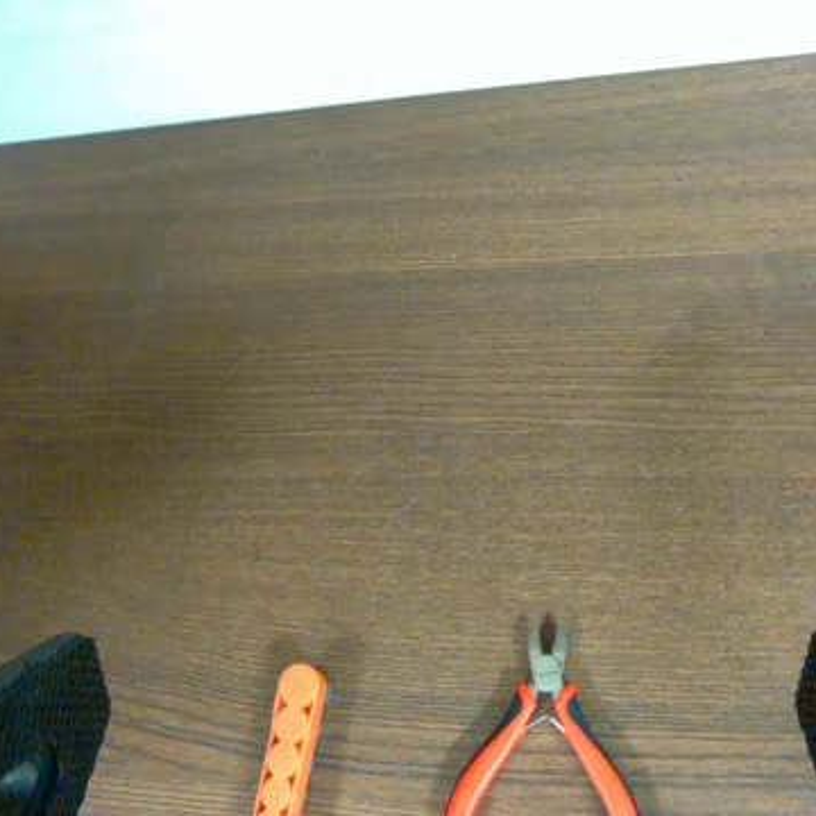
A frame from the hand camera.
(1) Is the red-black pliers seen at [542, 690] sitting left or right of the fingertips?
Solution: right
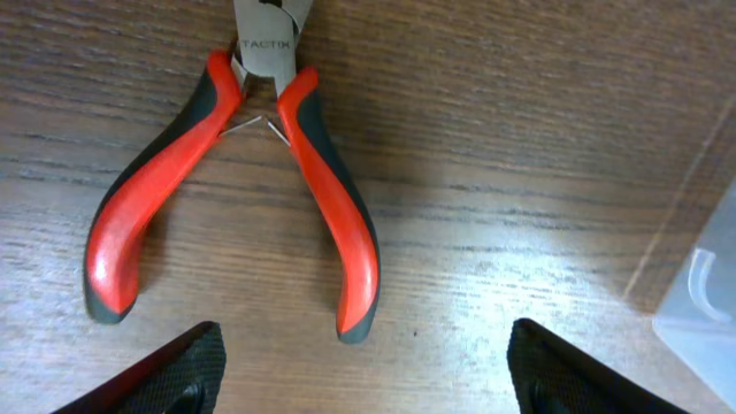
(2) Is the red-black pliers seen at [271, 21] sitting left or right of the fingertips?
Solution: left
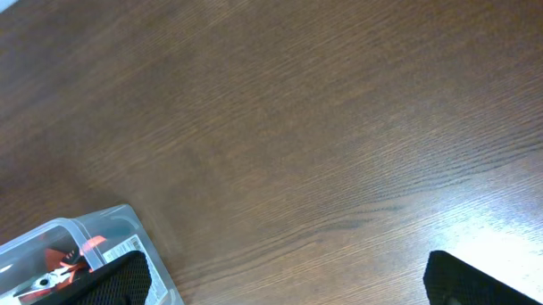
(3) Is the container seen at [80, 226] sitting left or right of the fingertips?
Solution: left
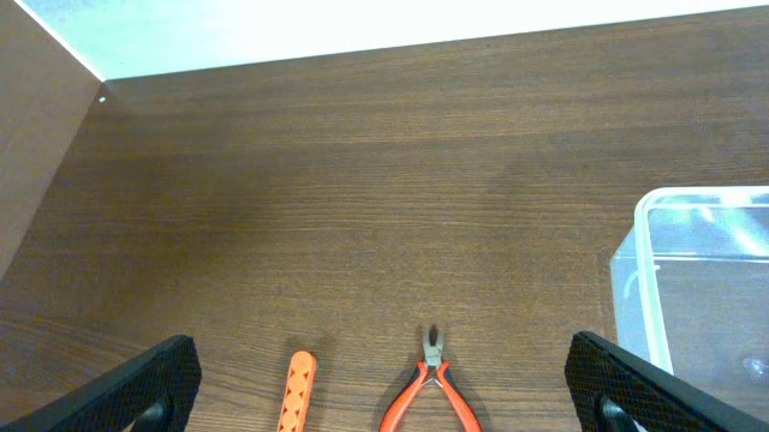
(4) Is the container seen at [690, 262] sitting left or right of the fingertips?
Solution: right
